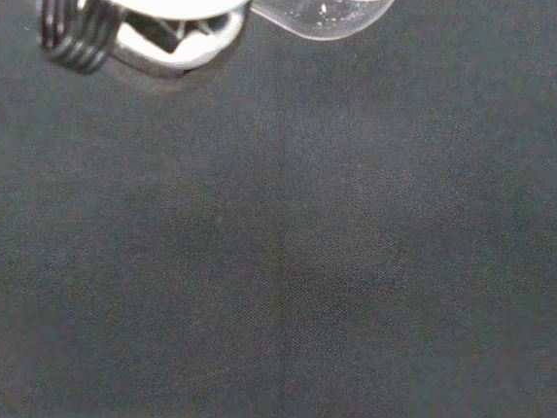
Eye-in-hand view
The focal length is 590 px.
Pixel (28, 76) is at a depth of 0.220 m.
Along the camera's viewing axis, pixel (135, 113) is 0.218 m out.
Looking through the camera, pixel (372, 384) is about 0.193 m away.
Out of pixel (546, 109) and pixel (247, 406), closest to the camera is pixel (247, 406).
